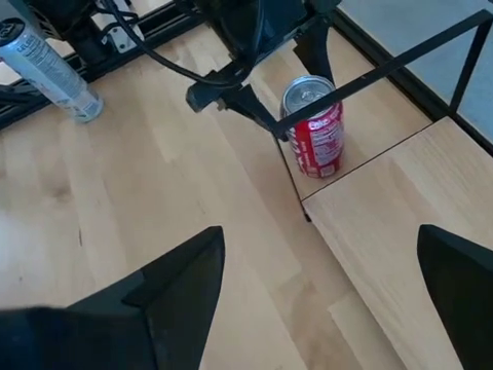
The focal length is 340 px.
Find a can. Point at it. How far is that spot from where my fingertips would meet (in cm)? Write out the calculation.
Where the fingertips would meet: at (324, 243), depth ≈ 10.9 cm
Can: at (15, 42), depth ≈ 41.2 cm
Forward = object depth - fingertip depth = 41.2 - 10.9 = 30.3 cm
Right of the fingertips ≈ -35.6 cm
Down from the fingertips ≈ -19.8 cm
Distance = sqrt(forward^2 + right^2 + down^2) = sqrt(30.3^2 + (-35.6)^2 + (-19.8)^2) = 50.8 cm
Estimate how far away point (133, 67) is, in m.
0.590
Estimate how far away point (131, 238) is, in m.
0.433
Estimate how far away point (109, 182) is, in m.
0.482
